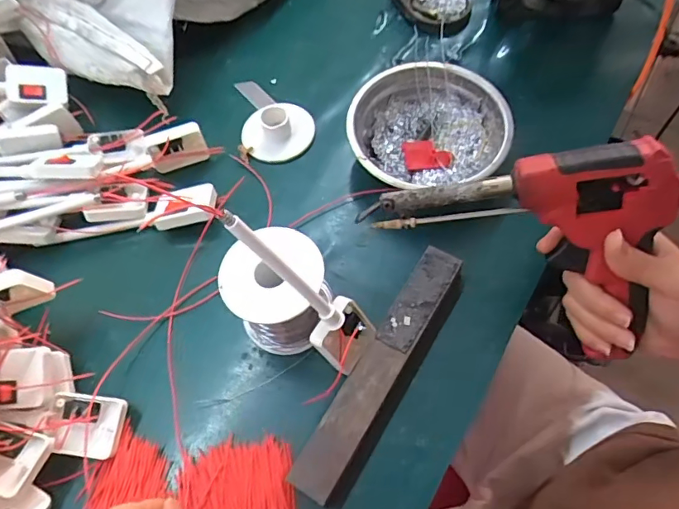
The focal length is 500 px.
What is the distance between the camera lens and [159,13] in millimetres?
438

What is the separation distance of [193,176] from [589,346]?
349 mm

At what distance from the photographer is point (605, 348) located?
337 mm

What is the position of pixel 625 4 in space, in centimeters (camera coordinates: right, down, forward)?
(27.7, -24.2, 48.3)

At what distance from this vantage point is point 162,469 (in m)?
0.32

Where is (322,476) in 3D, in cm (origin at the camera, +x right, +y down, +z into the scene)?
(-1.0, 13.4, 30.0)

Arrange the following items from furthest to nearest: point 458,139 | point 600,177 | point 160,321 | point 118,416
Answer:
1. point 458,139
2. point 160,321
3. point 118,416
4. point 600,177

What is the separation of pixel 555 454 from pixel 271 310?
1.113 ft

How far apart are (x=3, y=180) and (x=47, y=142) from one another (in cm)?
5.4

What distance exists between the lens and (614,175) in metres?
0.29

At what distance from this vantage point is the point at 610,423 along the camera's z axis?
476mm

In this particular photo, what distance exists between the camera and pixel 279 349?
1.155ft

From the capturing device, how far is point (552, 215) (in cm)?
30.8

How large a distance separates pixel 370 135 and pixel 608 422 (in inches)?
13.94

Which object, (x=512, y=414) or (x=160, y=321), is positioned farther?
(x=512, y=414)

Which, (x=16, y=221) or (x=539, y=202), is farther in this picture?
(x=16, y=221)

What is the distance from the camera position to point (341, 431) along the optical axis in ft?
1.03

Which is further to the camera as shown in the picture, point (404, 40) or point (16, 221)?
point (404, 40)

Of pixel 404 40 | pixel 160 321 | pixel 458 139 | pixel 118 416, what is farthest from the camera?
pixel 404 40

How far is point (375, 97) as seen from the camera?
42.0 centimetres

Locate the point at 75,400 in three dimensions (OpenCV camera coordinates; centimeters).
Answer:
(-17.6, 9.7, 33.2)

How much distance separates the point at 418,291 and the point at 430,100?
181 millimetres

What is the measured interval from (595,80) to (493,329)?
0.30 metres
